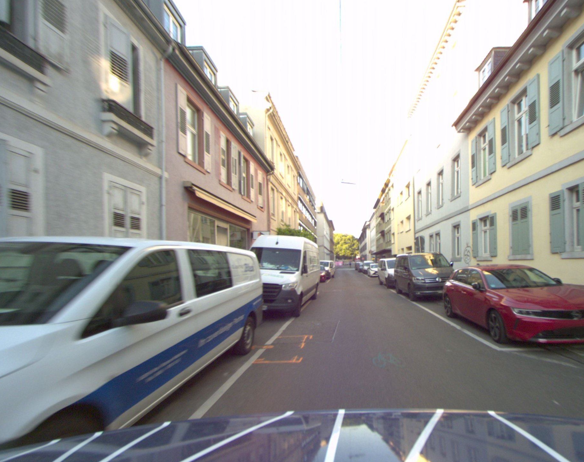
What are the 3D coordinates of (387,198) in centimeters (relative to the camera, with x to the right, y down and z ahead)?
(1432, -483, 4169)

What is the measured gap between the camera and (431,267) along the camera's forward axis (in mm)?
12089

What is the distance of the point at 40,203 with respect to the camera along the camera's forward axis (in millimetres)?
6098

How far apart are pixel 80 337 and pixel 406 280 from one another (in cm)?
1128

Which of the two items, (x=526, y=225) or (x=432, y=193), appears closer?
(x=526, y=225)

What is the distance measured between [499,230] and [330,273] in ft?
63.1

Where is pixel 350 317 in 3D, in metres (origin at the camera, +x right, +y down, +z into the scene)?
(1.89, 2.69, 8.72)

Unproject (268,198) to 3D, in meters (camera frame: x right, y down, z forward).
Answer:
(-1.37, -2.15, 20.98)

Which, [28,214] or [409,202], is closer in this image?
[28,214]

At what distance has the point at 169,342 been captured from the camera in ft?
9.74

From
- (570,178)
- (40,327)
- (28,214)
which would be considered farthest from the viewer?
(570,178)

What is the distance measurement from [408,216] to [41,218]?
2583 centimetres

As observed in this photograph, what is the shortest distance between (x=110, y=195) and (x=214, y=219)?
5301mm

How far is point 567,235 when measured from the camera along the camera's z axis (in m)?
6.88

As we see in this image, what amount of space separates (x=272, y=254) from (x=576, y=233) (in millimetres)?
8759

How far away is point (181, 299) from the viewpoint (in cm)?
336

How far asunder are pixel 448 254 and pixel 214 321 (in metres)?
15.9

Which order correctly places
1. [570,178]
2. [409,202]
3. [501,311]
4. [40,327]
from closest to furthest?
[40,327] < [501,311] < [570,178] < [409,202]

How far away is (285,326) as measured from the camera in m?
7.88

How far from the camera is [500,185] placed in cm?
1051

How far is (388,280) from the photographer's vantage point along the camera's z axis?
16512 millimetres

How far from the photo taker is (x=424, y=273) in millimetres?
10662

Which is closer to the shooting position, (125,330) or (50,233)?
(125,330)
